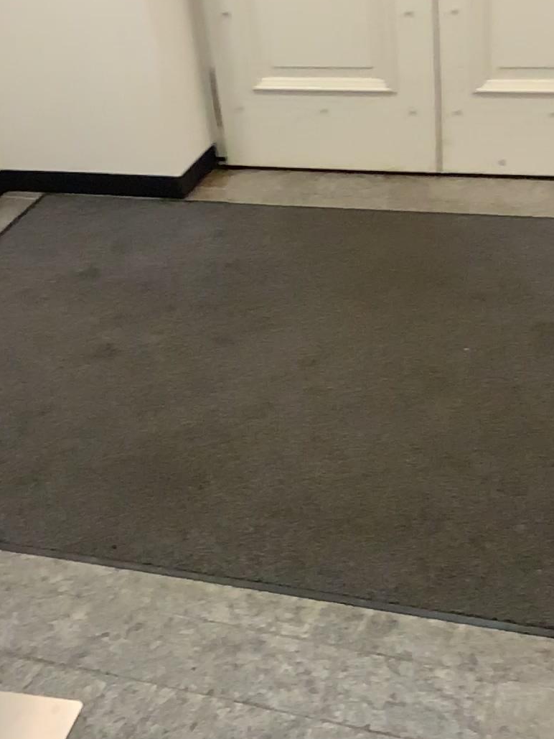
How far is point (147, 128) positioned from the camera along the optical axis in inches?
176

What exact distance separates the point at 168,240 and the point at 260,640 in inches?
80.6

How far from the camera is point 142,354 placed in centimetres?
359

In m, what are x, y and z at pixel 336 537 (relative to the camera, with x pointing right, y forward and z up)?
(0.14, 2.75, -0.41)

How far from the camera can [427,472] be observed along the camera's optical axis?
2921 mm

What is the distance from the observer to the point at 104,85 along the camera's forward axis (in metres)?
4.40

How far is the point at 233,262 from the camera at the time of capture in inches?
158

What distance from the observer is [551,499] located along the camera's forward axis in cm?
277

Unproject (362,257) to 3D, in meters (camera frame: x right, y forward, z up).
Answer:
(0.30, 3.95, 0.38)

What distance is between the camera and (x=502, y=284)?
3.69 metres

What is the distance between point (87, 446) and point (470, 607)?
122 cm

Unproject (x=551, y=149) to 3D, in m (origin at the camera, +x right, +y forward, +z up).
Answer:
(1.00, 4.22, 0.80)

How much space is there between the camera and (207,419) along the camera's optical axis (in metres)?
3.24

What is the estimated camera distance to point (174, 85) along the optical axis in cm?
444
